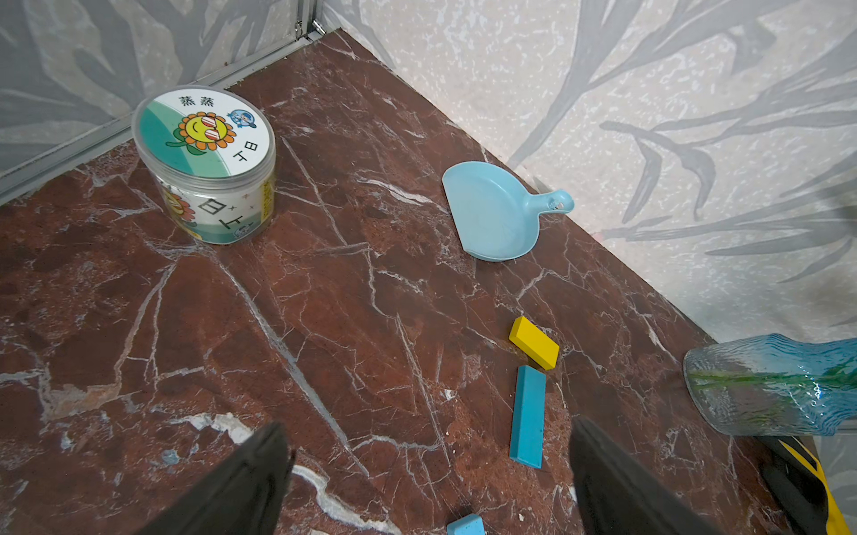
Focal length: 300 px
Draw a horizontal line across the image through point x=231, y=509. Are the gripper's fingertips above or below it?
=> Above.
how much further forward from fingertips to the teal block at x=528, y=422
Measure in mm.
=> 147 mm.
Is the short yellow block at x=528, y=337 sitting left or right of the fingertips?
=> Right.
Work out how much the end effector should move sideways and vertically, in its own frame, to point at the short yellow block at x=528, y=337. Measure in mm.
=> 121 mm to the right and 144 mm down.
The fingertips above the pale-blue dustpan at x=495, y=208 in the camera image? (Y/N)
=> N.
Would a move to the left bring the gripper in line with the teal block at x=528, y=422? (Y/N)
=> N.
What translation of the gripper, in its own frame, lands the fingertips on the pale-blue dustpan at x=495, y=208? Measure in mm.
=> 102 mm to the right, 42 mm down and 366 mm forward.
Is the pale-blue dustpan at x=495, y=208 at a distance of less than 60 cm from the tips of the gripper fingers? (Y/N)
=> Y.
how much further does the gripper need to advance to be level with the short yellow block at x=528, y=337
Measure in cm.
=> 22.0 cm.
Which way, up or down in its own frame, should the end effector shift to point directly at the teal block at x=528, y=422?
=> Down.
